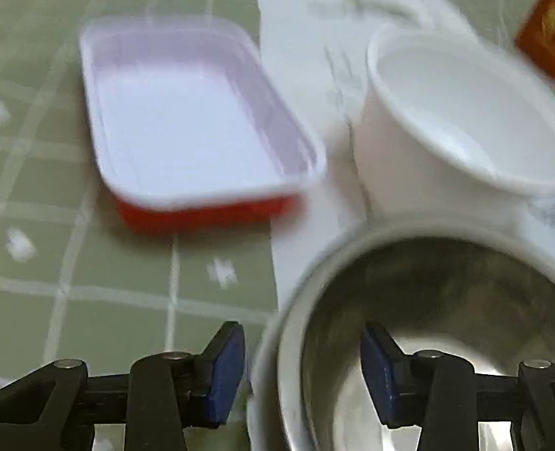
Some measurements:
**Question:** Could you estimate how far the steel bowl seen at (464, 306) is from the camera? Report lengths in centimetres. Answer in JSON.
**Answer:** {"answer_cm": 20.8}

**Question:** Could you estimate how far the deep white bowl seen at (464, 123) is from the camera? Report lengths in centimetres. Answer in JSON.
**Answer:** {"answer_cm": 32.9}

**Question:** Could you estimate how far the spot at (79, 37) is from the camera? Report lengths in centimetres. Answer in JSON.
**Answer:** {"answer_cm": 33.9}

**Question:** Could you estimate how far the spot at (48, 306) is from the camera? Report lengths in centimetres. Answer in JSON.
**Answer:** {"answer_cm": 19.5}

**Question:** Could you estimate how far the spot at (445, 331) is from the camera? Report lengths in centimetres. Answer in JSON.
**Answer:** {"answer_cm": 21.0}

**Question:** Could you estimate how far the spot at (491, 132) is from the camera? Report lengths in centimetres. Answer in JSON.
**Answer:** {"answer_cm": 32.1}

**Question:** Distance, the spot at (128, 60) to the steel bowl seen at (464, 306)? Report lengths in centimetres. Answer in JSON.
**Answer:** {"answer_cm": 26.7}

